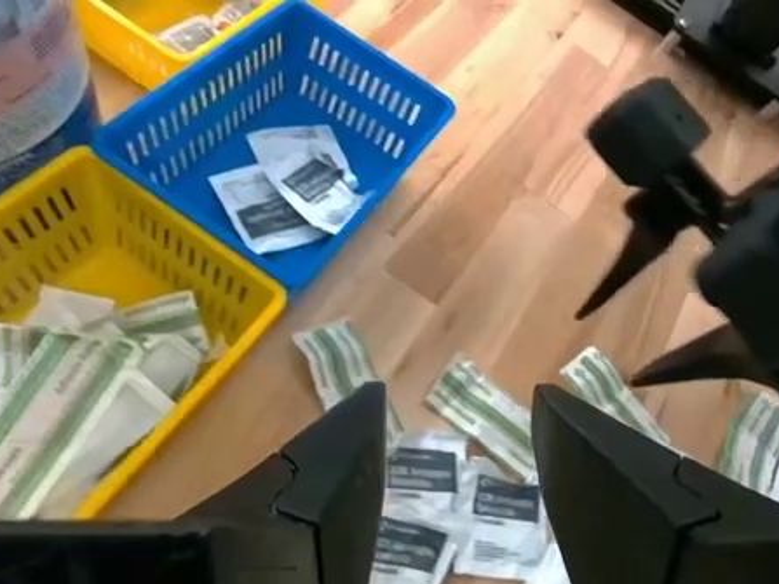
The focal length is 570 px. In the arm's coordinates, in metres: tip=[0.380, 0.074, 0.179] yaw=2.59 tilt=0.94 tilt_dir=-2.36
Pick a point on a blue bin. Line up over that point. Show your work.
Blue bin: pixel (305, 129)
Spot straight below the gripper: (320, 554)
Error right in the picture ~ -0.033 m
Error up in the picture ~ 0.231 m
Picture right, in the arm's axes = (cos(yaw), sin(yaw)) = (cos(2.59), sin(2.59)) = (-0.852, 0.524)
Picture up, in the arm's axes = (-sin(yaw), cos(yaw)) = (-0.524, -0.852)
Move = error right * picture right + error up * picture up = -0.033 * (-0.852, 0.524) + 0.231 * (-0.524, -0.852) = (-0.093, -0.214) m
Goal = tip + move = (0.380, 0.074) + (-0.093, -0.214) = (0.287, -0.140) m
Length of the move = sqrt((-0.093)**2 + (-0.214)**2) = 0.233 m
Lined up before moving (within 0.02 m)? 0.233 >= 0.02, so no
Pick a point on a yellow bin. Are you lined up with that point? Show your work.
Yellow bin: pixel (40, 349)
Spot straight below the gripper: (320, 554)
Error right in the picture ~ -0.120 m
Error up in the picture ~ 0.062 m
Picture right, in the arm's axes = (cos(yaw), sin(yaw)) = (cos(2.59), sin(2.59)) = (-0.852, 0.524)
Picture up, in the arm's axes = (-sin(yaw), cos(yaw)) = (-0.524, -0.852)
Move = error right * picture right + error up * picture up = -0.120 * (-0.852, 0.524) + 0.062 * (-0.524, -0.852) = (0.070, -0.116) m
Goal = tip + move = (0.380, 0.074) + (0.070, -0.116) = (0.450, -0.042) m
Length of the move = sqrt(0.070**2 + (-0.116)**2) = 0.135 m
Lined up (within 0.02 m)? 0.135 >= 0.02, so no
